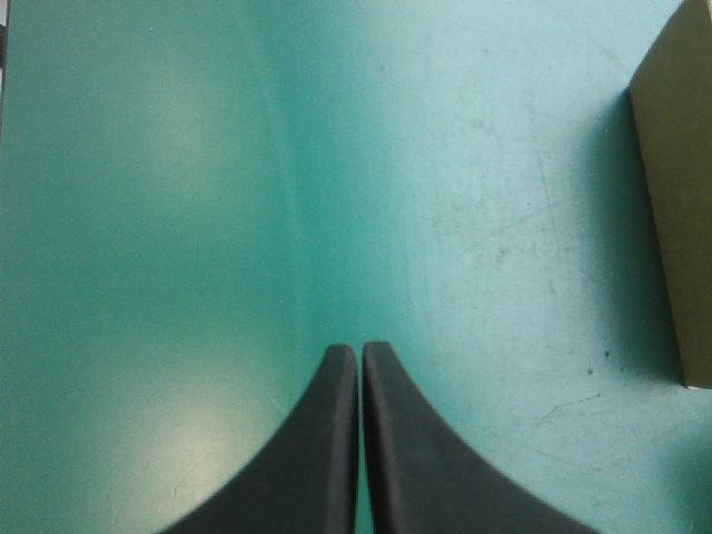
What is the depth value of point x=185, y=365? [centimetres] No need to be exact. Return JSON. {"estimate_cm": 33}
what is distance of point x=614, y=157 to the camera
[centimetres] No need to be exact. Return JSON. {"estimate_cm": 32}
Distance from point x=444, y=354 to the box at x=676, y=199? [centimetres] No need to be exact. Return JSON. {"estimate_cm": 14}
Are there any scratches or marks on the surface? Yes, there are some thin, dark marks on it.
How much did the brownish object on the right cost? The photo can't tell me that.
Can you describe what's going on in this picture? Two dark, blurry gripper fingers reach in from the bottom over a mostly bare teal-green surface with some scuffs and glare. A brownish, box-like object is partly visible along the right edge. A small bit of something dark shows at the top of the left edge.
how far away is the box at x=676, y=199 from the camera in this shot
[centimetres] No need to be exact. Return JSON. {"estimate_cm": 28}
